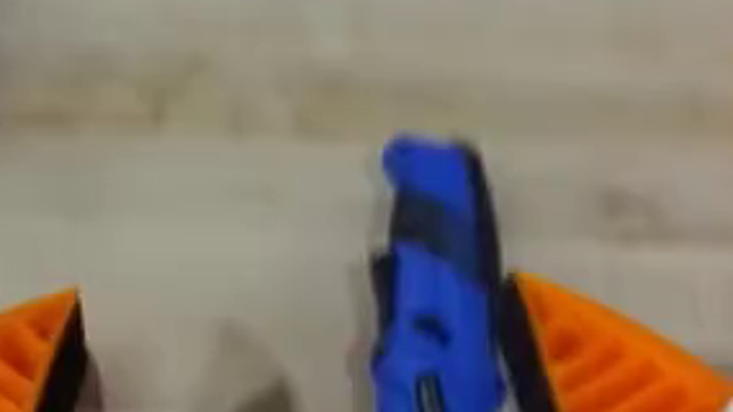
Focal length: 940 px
Looking at this photo, what's the depth of the screwdriver at pixel column 433, row 405? No need to be exact. Answer in a sentence. -> The screwdriver at pixel column 433, row 405 sits about 37 cm away.
What's the spatial distance between the screwdriver at pixel column 433, row 405 and the spot at column 417, row 19? No need to be exact. Tell me briefly. -> About 20 cm.
Tell me the distance between the spot at column 235, row 336 and the spot at column 559, row 9. No need to be exact. Answer in a sentence. -> It comes to 23 cm.
Estimate the camera's range to the spot at column 417, row 19. No need to be exact. Tell me briefly. -> Depth: 48 cm.
distance camera the spot at column 235, row 336
No need to be exact. Tell me briefly. -> About 41 cm.
Less than 20 cm between the lens and the spot at column 713, row 361? -> nope
Measure how far the spot at column 186, row 390 and the spot at column 47, row 222 are from each other. No need to be exact. Tell me briefly. -> Estimated: 10 cm.
Depth of the spot at column 623, row 117 from the viewer? No need to be exact. Answer in a sentence. -> The spot at column 623, row 117 sits about 46 cm away.
